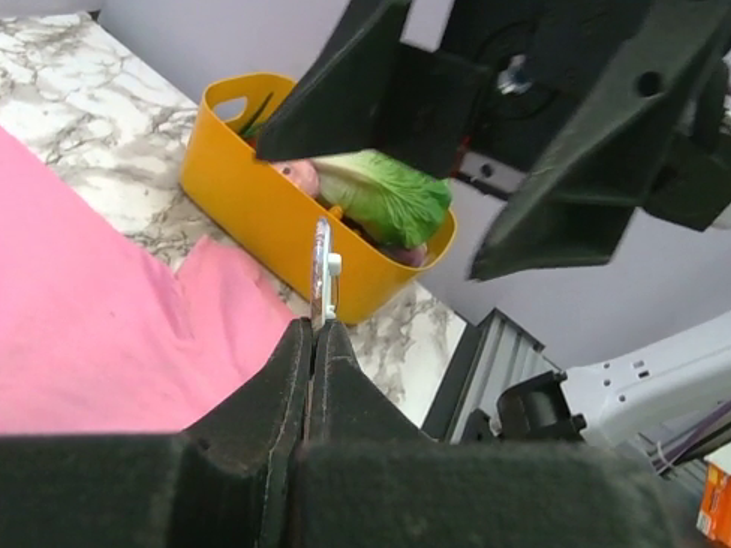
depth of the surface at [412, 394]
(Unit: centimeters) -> about 65.1 centimeters
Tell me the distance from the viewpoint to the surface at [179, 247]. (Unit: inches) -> about 23.8 inches
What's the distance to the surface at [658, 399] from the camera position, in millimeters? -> about 480 millimeters
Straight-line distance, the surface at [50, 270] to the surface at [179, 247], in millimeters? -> about 136 millimeters
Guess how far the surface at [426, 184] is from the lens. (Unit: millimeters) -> about 657 millimeters
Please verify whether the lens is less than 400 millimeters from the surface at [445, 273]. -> no
